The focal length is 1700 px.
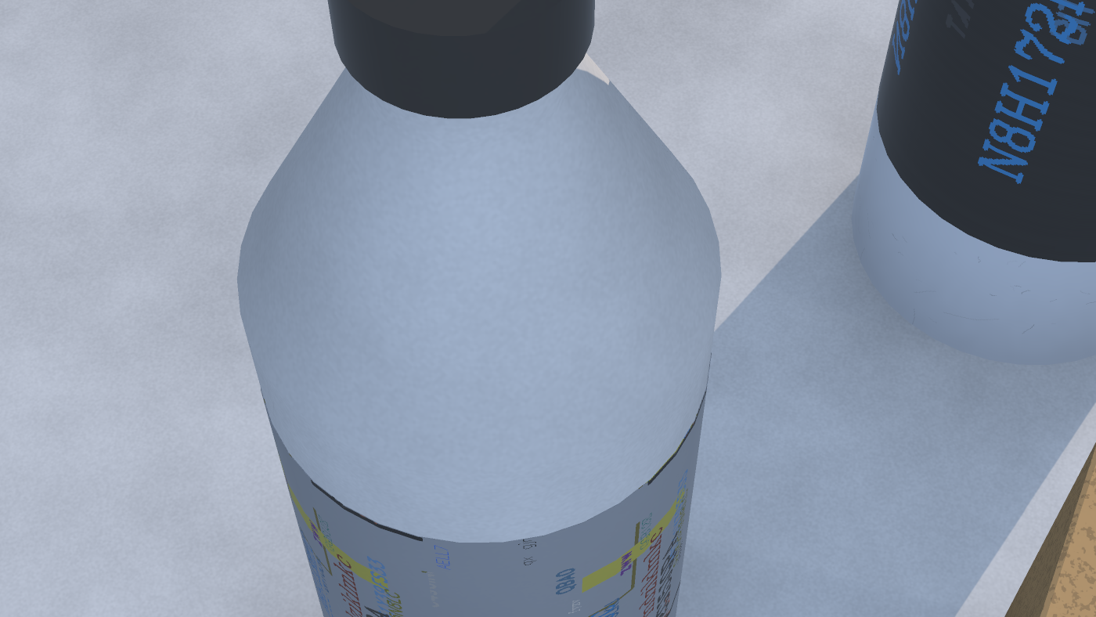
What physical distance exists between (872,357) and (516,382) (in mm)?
195

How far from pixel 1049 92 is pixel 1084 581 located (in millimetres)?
95

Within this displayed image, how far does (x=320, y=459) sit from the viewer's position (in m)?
0.228

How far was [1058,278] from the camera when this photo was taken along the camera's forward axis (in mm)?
359

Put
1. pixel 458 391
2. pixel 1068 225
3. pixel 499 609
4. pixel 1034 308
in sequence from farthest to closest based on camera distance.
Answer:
pixel 1034 308 > pixel 1068 225 > pixel 499 609 > pixel 458 391

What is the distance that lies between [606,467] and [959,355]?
186 mm

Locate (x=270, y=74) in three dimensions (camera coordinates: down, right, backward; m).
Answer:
(-0.060, -0.071, -0.438)

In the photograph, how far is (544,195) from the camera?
0.653 ft

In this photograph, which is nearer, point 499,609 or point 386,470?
point 386,470

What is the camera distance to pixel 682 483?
254mm

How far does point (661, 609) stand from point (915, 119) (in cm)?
12.4

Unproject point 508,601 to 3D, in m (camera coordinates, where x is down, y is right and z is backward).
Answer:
(0.043, -0.006, -0.247)

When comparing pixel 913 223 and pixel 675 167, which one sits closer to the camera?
pixel 675 167

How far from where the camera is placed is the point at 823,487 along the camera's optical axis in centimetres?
36.9

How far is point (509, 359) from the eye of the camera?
0.208 metres

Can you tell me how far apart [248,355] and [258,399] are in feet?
0.040

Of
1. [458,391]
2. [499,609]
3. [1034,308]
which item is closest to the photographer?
[458,391]

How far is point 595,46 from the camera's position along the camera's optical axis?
44.2 cm

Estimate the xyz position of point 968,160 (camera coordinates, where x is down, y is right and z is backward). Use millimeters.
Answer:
(-30, 85, -342)

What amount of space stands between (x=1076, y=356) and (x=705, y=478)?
9.1 cm

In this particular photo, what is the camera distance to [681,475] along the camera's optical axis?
0.822 ft

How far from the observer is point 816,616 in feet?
1.156

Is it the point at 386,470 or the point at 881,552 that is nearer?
the point at 386,470
